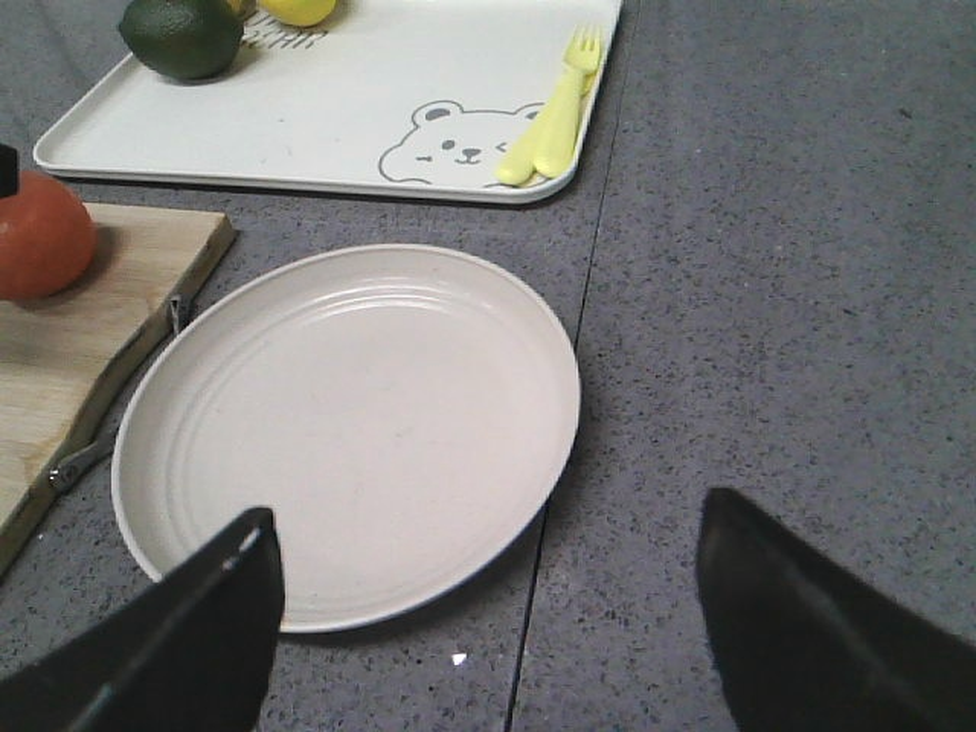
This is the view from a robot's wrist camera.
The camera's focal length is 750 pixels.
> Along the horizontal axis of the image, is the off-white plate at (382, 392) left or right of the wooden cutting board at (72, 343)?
right
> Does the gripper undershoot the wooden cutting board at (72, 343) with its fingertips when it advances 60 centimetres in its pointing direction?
No.
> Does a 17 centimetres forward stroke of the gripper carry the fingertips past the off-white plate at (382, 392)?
No.
